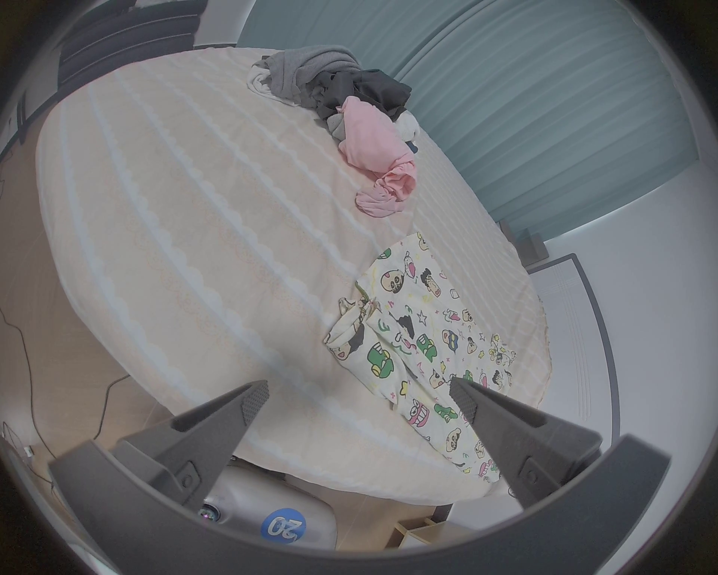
### Answer this for the image: pixel (532, 259) closer to the camera than pixel (367, 259)?
nope

### whats closer to the camera pixel (351, 295) or pixel (372, 175)
pixel (351, 295)

### please estimate depth for pixel (361, 248)
No need to be exact.
approximately 12 inches

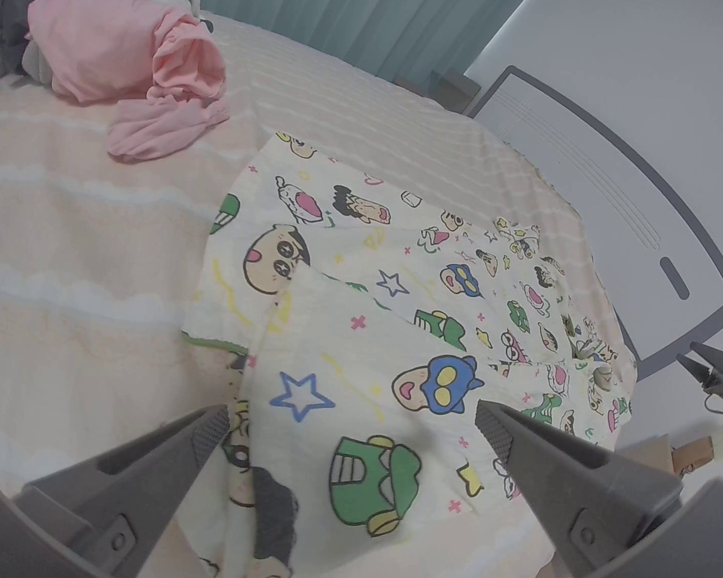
### Answer this for the image: pixel (265, 79) closer to the camera than pixel (243, 354)?
nope

### whats closer to the camera pixel (240, 236) or pixel (357, 499)
pixel (357, 499)

### please estimate depth for pixel (584, 268)
No need to be exact.
approximately 22 inches

